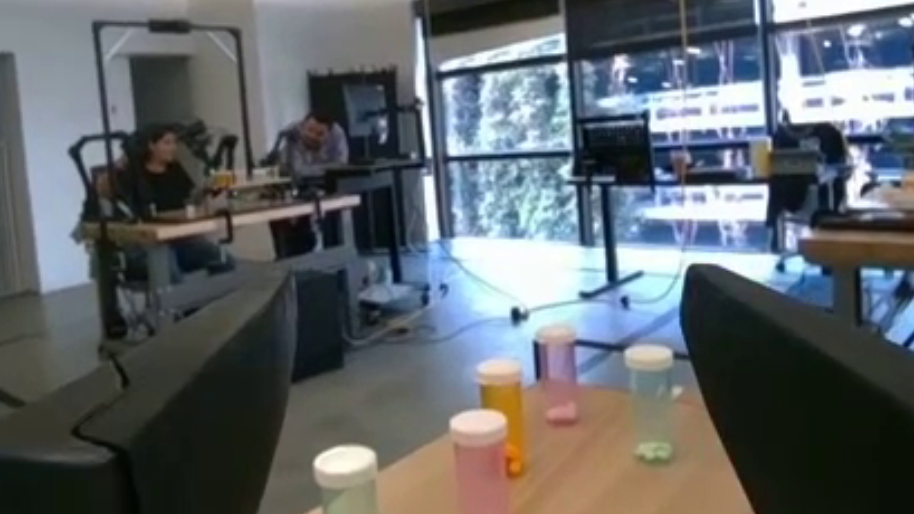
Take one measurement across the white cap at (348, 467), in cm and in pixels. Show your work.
Physical span: about 2.6 cm
Edges: (313, 467), (376, 467)
Span in pixels = 376 - 313 = 63 px
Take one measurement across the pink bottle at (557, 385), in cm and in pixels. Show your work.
Physical span: about 6.5 cm
Edges: (554, 325), (559, 425)
Span in pixels = sqrt((559 - 554)^2 + (425 - 325)^2) = 100 px
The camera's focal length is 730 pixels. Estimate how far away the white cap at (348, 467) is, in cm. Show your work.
Distance from the camera = focal length * physical span / span in pixels = 730 * 2.6 / 63 = 30.1 cm
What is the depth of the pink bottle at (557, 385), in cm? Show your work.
Distance from the camera = focal length * physical span / span in pixels = 730 * 6.5 / 100 = 47.5 cm
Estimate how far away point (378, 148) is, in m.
4.559
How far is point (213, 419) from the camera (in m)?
0.075
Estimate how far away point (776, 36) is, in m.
4.161
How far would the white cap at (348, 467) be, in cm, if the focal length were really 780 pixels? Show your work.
Distance from the camera = focal length * physical span / span in pixels = 780 * 2.6 / 63 = 32.2 cm
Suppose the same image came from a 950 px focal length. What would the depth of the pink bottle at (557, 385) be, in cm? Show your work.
Distance from the camera = focal length * physical span / span in pixels = 950 * 6.5 / 100 = 61.8 cm
